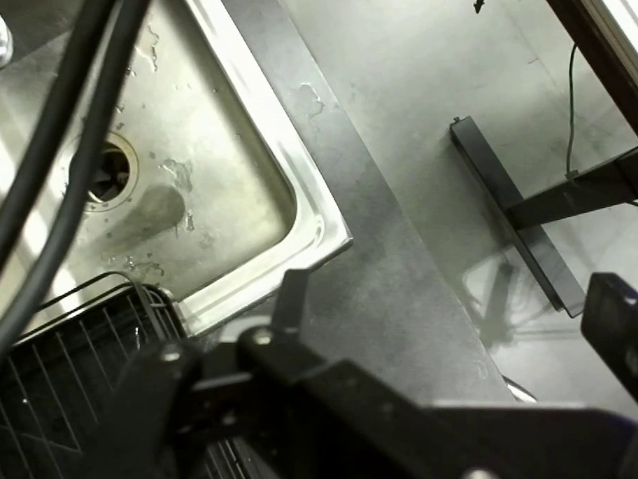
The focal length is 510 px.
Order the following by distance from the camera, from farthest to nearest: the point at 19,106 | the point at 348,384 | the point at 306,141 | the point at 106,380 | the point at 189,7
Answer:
the point at 19,106 > the point at 189,7 > the point at 306,141 > the point at 106,380 > the point at 348,384

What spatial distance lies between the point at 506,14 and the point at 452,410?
157.4 centimetres

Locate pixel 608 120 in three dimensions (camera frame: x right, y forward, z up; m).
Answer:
(0.797, 1.361, 0.329)

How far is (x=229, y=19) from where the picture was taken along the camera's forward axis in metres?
0.592

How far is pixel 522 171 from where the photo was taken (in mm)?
1383

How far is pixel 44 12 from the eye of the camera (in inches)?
27.37

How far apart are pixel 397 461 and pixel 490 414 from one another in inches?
1.14

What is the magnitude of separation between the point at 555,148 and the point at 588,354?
0.566 m

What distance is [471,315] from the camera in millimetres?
1361

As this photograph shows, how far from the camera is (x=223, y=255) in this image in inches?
25.90

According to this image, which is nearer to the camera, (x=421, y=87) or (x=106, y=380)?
(x=106, y=380)

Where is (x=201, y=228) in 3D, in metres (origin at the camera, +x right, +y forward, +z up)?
(-0.149, 0.665, 0.014)

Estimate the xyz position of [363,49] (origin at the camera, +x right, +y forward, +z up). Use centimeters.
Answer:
(12.8, 145.5, 54.2)

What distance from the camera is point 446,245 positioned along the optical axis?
1386 millimetres

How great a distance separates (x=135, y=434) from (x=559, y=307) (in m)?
1.398

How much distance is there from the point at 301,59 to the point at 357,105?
0.895 meters

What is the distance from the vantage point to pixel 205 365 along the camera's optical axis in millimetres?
115

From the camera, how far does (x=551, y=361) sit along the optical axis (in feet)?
4.364

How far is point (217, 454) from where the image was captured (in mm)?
506

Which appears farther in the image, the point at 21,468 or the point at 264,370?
the point at 21,468

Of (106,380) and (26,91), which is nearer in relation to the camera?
(106,380)

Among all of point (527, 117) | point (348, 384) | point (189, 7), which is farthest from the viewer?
point (527, 117)

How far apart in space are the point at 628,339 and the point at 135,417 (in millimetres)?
121
